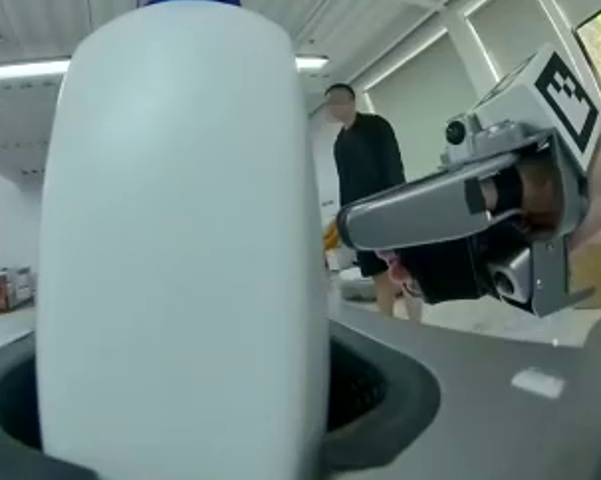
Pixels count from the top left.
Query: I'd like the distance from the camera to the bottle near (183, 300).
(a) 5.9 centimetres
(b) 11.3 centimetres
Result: (a)
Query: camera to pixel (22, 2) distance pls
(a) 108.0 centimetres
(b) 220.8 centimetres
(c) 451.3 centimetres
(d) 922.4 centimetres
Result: (a)
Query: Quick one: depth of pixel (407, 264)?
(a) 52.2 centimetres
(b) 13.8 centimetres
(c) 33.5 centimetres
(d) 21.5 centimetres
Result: (d)
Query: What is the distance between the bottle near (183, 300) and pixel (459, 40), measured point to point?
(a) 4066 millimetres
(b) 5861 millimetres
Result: (a)
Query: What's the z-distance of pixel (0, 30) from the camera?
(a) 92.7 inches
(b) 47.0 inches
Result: (b)
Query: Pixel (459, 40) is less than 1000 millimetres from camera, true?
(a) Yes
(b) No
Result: (b)
